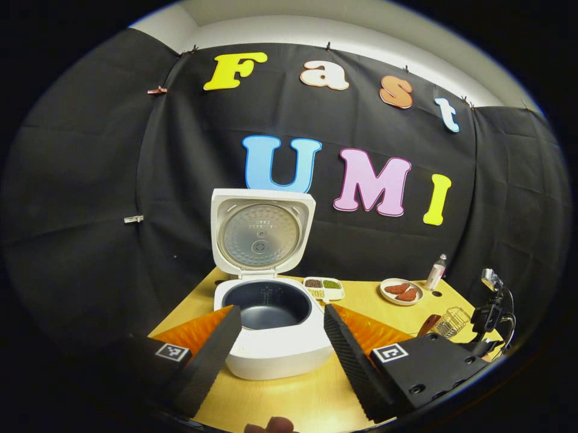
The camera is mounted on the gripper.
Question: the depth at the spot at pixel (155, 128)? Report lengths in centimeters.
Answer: 64.9 cm

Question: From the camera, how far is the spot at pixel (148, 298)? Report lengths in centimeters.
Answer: 71.5 cm

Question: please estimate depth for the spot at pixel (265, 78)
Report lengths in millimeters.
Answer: 663 mm

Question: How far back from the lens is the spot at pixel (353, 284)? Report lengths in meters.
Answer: 0.755 m

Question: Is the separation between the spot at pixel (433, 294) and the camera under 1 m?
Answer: yes

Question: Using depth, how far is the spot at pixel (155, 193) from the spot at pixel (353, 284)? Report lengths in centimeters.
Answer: 100.3 cm

